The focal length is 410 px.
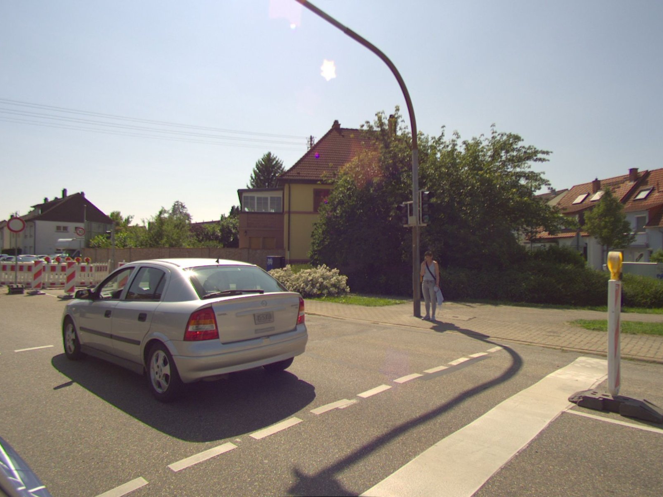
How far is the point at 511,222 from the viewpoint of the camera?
61.4ft

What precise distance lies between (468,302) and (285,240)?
49.1 feet

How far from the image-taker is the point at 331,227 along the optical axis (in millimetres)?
18764

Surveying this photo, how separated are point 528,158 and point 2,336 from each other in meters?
18.6

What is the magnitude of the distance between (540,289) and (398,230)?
23.0 ft

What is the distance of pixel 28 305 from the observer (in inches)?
486

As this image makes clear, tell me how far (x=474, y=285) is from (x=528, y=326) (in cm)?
665

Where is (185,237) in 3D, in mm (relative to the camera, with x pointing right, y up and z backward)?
(-14497, 1028, -41201)

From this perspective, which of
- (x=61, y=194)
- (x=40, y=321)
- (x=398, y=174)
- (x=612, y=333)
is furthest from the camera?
(x=61, y=194)

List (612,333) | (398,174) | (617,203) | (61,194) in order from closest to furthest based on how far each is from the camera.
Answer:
(612,333) → (398,174) → (617,203) → (61,194)

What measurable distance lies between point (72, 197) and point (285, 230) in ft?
159

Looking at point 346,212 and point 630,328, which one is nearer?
point 630,328

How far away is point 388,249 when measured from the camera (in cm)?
1834

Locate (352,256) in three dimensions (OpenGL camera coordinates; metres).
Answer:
(0.92, -0.36, -17.89)

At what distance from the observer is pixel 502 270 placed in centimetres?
1713

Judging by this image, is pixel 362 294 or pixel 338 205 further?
pixel 338 205

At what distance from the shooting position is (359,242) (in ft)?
58.5

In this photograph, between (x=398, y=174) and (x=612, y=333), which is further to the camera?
(x=398, y=174)

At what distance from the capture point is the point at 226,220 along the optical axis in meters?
58.7

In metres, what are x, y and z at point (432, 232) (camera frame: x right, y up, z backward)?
(4.15, 0.65, -16.95)

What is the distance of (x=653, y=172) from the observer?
39.2 metres

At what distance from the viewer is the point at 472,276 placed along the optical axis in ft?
52.5

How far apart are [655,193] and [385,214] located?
105ft
